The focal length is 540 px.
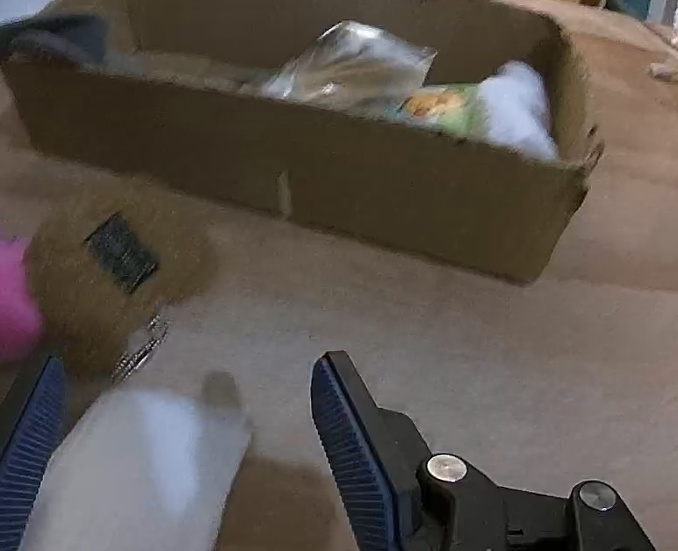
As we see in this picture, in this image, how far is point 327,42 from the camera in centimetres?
22.2

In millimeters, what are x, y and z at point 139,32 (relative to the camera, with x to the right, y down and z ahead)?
(-122, -155, 303)

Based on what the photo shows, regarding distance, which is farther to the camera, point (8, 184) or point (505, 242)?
point (8, 184)

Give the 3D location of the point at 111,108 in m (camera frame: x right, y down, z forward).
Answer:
(-0.093, -0.070, 0.203)

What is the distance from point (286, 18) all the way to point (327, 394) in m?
0.235

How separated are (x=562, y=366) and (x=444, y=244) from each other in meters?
0.068

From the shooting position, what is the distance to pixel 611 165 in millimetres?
281

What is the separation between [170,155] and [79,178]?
6.0 cm

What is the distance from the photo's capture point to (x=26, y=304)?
16.3cm

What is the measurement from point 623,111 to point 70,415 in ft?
1.194

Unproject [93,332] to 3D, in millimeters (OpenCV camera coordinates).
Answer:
(-79, 20, 163)

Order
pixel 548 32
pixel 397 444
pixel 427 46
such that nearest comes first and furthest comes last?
1. pixel 397 444
2. pixel 548 32
3. pixel 427 46

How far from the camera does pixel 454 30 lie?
26.0 centimetres

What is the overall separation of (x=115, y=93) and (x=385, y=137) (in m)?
0.109

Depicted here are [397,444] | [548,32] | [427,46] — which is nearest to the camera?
[397,444]

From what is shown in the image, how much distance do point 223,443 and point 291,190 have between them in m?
0.103

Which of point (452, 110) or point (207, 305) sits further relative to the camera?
point (452, 110)

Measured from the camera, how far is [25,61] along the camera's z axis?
0.626 ft

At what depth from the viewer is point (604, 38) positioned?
15.79 inches

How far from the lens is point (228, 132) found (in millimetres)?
196

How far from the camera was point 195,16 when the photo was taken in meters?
0.289

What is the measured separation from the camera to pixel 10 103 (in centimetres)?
28.1

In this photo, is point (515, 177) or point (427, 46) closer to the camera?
point (515, 177)
